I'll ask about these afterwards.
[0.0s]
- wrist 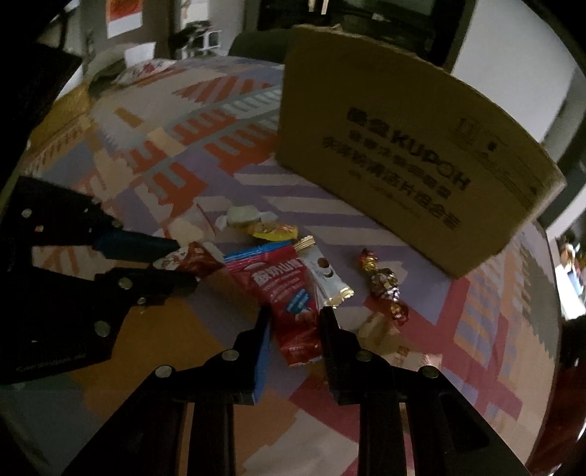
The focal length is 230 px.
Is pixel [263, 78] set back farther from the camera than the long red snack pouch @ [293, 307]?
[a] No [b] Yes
[b] Yes
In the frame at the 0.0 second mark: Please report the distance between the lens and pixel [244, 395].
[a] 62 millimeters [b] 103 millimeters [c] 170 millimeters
[a] 62 millimeters
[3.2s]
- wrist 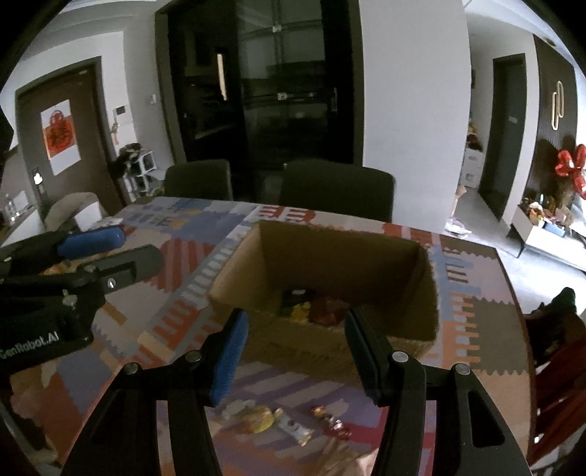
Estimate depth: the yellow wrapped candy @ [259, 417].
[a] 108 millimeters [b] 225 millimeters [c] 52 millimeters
[b] 225 millimeters
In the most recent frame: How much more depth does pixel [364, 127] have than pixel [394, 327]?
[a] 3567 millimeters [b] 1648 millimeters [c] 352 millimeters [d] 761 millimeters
[d] 761 millimeters
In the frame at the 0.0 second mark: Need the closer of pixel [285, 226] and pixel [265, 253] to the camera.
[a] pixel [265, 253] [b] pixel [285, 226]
[a] pixel [265, 253]
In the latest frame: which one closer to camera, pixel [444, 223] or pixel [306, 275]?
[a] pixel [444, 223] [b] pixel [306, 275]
[b] pixel [306, 275]
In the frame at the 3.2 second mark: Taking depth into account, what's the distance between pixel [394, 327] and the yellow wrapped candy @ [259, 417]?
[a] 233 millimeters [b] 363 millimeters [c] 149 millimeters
[a] 233 millimeters
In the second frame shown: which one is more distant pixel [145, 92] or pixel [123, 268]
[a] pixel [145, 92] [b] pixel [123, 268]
[a] pixel [145, 92]
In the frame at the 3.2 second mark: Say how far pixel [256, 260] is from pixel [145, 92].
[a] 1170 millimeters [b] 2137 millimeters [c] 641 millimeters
[b] 2137 millimeters
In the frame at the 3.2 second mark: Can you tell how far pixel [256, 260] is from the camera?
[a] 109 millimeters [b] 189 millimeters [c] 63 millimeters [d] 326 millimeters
[d] 326 millimeters
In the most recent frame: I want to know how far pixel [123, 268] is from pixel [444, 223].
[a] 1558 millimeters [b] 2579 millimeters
[a] 1558 millimeters
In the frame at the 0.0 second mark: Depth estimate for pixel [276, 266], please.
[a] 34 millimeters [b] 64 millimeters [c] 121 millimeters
[c] 121 millimeters
